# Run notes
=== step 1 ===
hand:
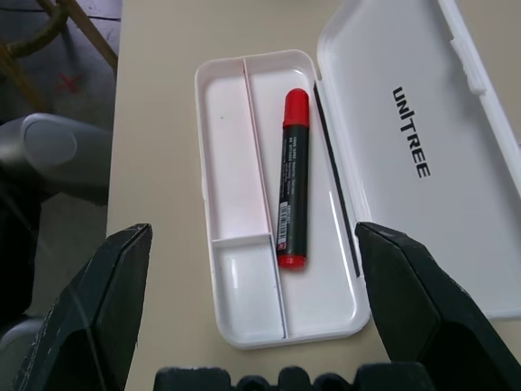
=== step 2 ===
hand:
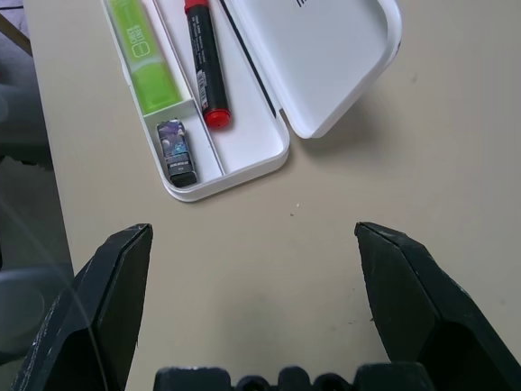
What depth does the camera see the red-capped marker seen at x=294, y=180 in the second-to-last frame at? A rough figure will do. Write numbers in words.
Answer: Two hundred twenty-two millimetres.
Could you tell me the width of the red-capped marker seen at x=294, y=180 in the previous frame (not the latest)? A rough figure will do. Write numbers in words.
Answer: Seventeen millimetres.
